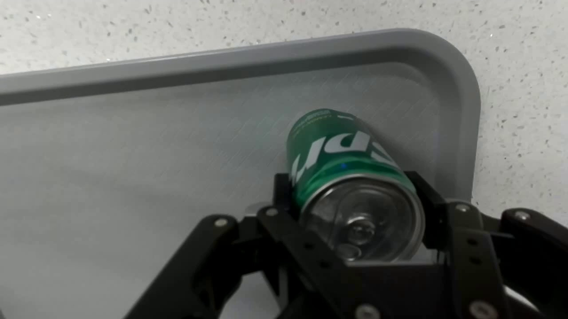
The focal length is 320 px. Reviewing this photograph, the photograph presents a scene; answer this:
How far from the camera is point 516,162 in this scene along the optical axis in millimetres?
238

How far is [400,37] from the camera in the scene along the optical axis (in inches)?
7.56

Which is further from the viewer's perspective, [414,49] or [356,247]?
[414,49]

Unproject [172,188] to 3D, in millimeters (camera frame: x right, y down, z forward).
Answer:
(-86, 25, 244)

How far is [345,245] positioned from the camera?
0.146 meters

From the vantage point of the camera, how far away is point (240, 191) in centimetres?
24.5

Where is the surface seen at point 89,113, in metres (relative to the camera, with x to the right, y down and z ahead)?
(-0.136, -0.029, 0.223)

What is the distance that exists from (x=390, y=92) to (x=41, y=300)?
33.5 centimetres

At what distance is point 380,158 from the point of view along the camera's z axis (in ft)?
0.470

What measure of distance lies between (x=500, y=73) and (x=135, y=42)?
241mm

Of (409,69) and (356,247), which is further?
(409,69)

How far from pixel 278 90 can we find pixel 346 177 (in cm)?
10.5

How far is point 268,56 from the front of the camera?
0.195 meters

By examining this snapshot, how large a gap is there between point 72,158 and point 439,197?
0.241m

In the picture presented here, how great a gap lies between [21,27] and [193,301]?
0.739 feet

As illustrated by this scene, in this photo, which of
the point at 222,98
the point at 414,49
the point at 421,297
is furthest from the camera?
the point at 222,98

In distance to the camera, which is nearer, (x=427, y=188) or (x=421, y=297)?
(x=421, y=297)

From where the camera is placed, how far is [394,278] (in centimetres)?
8.9

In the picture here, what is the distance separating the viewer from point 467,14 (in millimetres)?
203

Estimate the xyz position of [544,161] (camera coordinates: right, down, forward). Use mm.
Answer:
(189, 4, 238)

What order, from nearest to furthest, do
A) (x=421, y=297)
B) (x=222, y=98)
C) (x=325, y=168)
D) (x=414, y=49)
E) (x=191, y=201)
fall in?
1. (x=421, y=297)
2. (x=325, y=168)
3. (x=414, y=49)
4. (x=222, y=98)
5. (x=191, y=201)

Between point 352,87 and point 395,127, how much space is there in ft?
0.141

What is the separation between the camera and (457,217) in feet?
0.370
